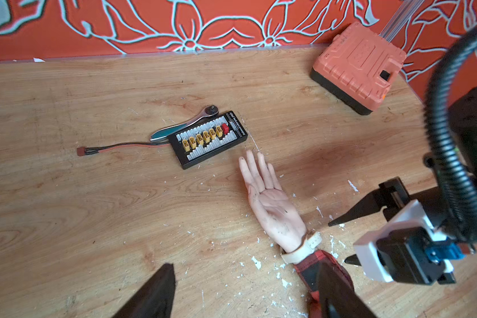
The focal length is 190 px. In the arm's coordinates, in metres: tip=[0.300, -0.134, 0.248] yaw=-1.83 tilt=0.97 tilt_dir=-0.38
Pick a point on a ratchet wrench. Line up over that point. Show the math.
Ratchet wrench: at (200, 117)
Where the gripper would land: (219, 272)
Offset right in the picture ~ -0.059 m
Offset up in the picture ~ 0.276 m
Picture right, in the arm's axes = (cos(yaw), sin(yaw)) = (cos(-1.83), sin(-1.83)) = (-0.256, -0.967)
Picture up, in the arm's axes = (-sin(yaw), cos(yaw)) = (0.967, -0.256)
Move = offset right * picture right + offset up * picture up = -0.059 * (-0.256, -0.967) + 0.276 * (0.967, -0.256) = (0.282, -0.014) m
Target = tip + move = (0.300, -0.134) + (0.282, -0.014) = (0.582, -0.148) m
Length of the move = sqrt(0.282**2 + (-0.014)**2) = 0.282 m
Lined up before the move (within 0.02 m)? 0.282 >= 0.02, so no
